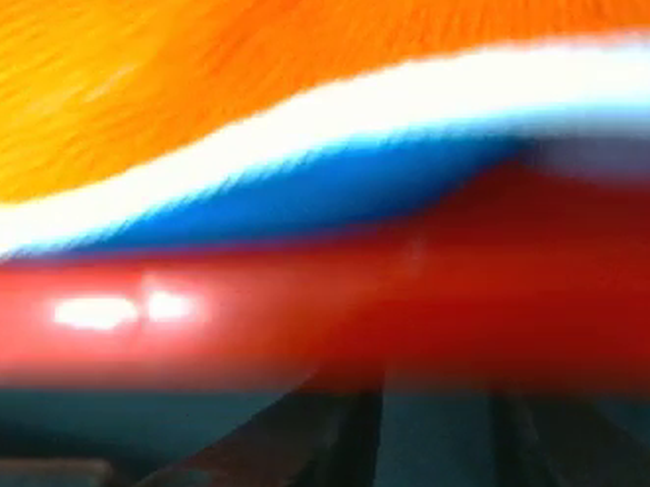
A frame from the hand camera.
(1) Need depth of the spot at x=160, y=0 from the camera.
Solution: About 90mm
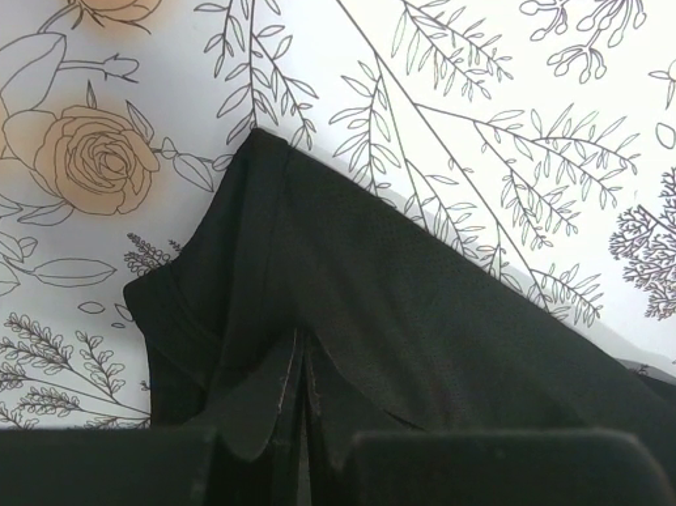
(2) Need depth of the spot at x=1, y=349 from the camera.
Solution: About 135mm
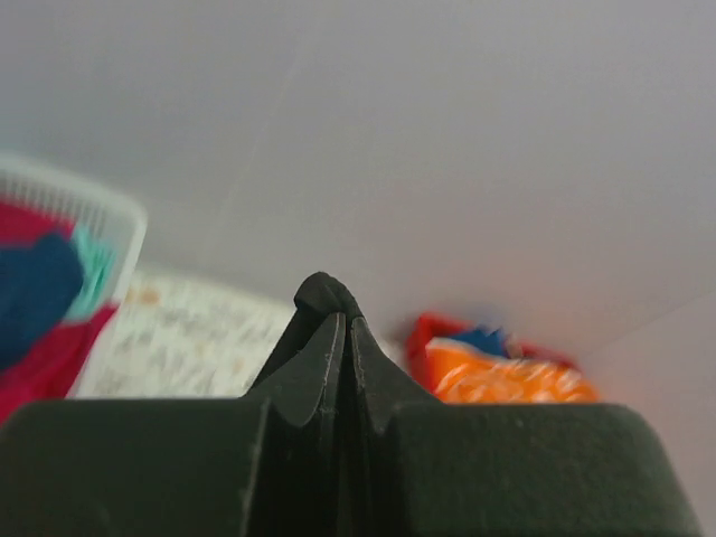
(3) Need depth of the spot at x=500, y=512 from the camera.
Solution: About 29mm
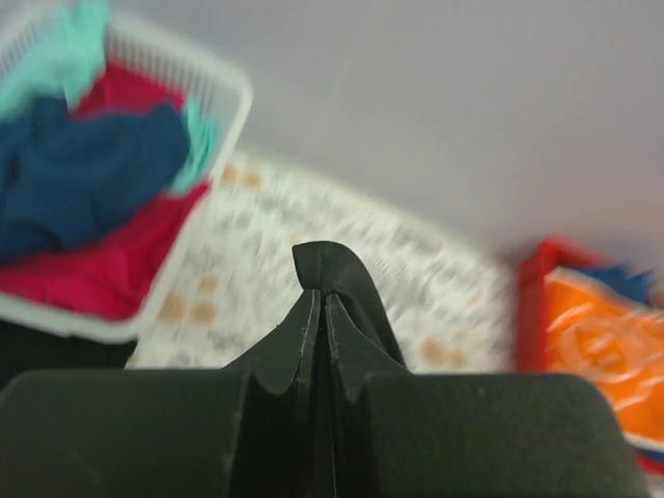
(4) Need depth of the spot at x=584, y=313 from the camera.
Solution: About 610mm
